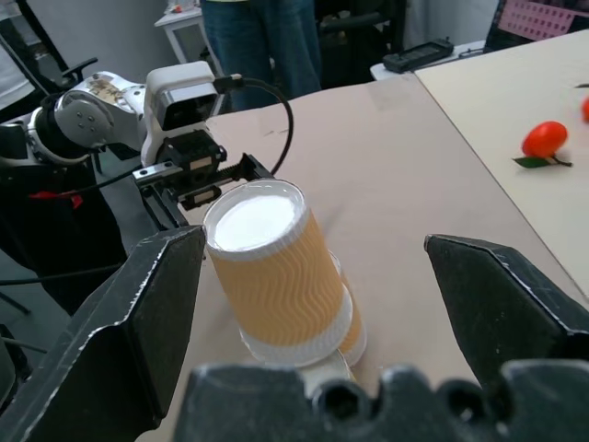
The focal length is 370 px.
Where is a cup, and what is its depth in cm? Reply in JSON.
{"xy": [289, 298], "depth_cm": 19.3}
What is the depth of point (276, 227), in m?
0.19
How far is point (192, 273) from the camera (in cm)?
9.0
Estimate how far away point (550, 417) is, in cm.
4.6
